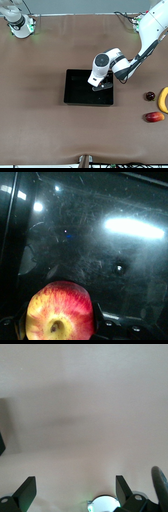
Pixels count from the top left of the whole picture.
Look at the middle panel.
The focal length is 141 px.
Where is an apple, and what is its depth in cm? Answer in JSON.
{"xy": [60, 315], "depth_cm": 12.5}
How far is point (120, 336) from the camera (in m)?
0.104
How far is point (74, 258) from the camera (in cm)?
17.6
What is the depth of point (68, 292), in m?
0.136
